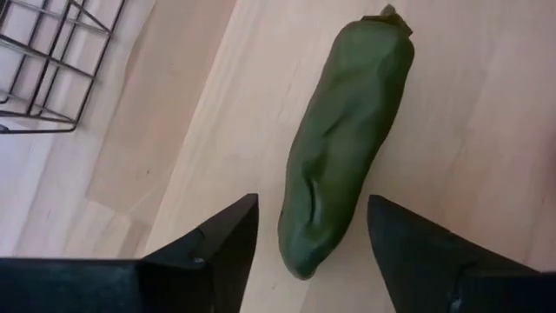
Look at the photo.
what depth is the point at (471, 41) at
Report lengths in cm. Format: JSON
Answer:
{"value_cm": 14.1}
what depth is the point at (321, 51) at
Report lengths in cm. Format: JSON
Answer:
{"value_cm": 14.8}
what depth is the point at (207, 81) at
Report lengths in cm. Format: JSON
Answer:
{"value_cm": 15.3}
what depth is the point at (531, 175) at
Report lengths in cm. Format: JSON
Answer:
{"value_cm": 13.6}
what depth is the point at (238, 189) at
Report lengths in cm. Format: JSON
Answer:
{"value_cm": 14.8}
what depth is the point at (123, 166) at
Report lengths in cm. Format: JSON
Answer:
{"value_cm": 15.5}
